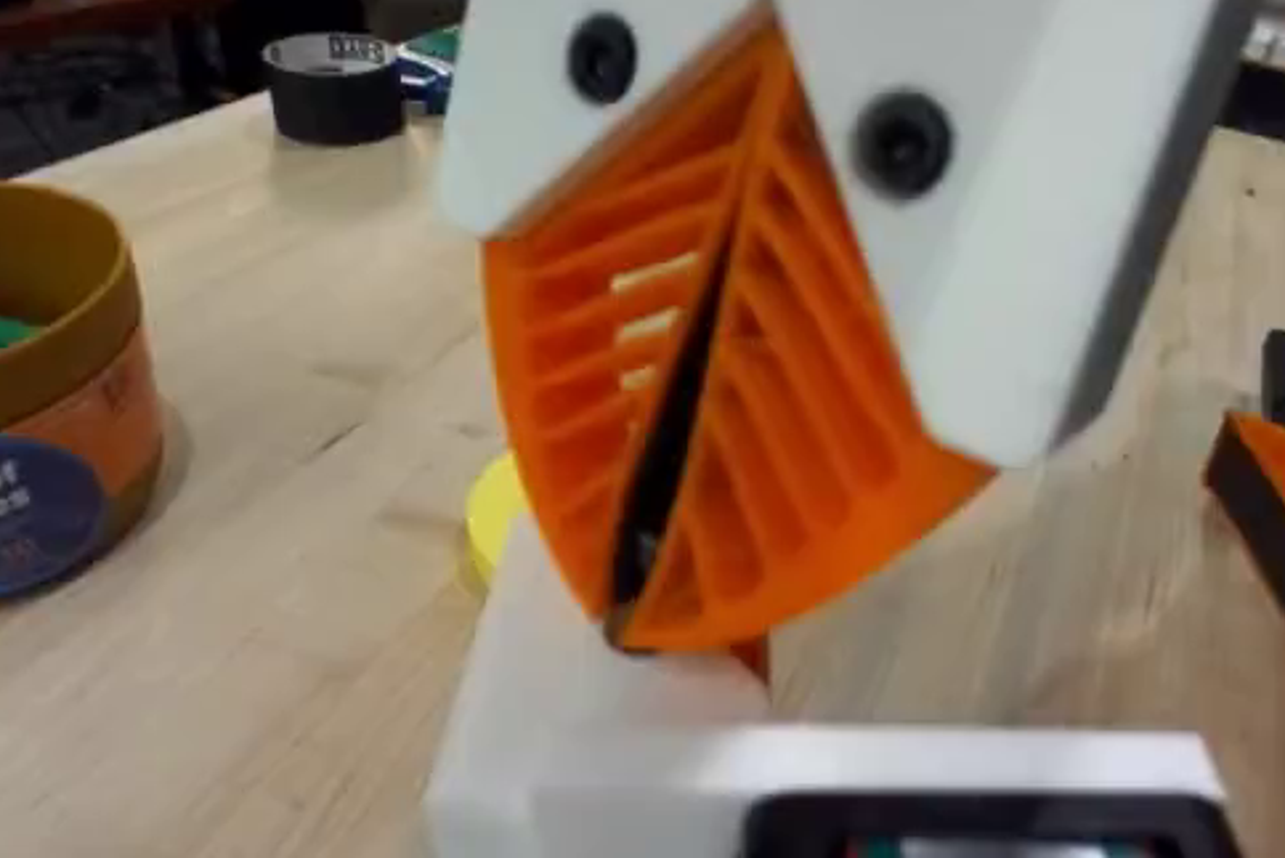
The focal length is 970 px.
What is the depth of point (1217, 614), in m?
0.393
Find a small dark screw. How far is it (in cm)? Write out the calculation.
Location: (604, 43)
Edges: (602, 14), (602, 104)
Size in pixels = 104 - 14 = 90 px
True size: about 1.2 cm
Depth = focal length * true size / size in pixels = 970 * 1.2 / 90 = 12.9 cm
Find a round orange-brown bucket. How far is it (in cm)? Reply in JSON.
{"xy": [43, 447], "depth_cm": 30.4}
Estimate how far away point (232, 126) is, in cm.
65.4
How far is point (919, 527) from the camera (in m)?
0.124
